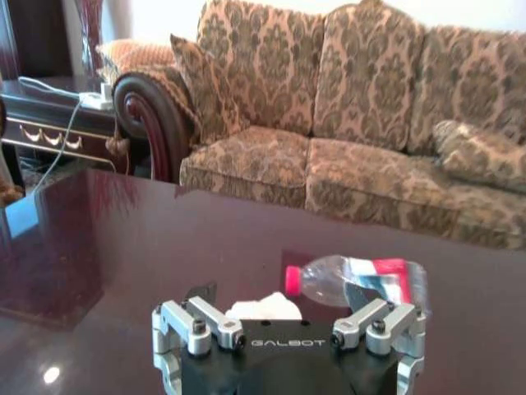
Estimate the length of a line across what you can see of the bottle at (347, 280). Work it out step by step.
Real span ≈ 22.9 cm
Edge pixels: (285, 279), (425, 283)
Span in the image = √((425 − 285)² + (283 − 279)²) = 140 px
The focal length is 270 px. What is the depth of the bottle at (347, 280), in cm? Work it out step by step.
Depth = focal length × real span ÷ span in the image = 270 × 22.9 ÷ 140 = 44.2 cm
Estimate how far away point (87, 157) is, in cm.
137.6
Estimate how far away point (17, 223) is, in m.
0.541
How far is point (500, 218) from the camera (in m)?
1.015
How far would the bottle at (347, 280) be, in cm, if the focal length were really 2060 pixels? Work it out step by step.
Depth = focal length × real span ÷ span in the image = 2060 × 22.9 ÷ 140 = 337.0 cm
